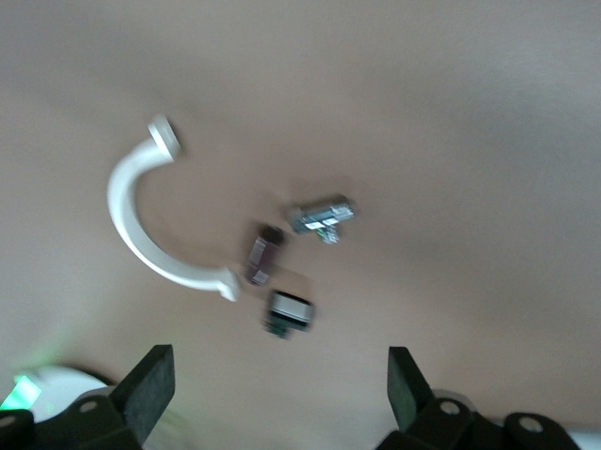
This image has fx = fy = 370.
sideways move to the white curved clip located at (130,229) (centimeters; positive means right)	-17
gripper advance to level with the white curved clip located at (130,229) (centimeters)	21
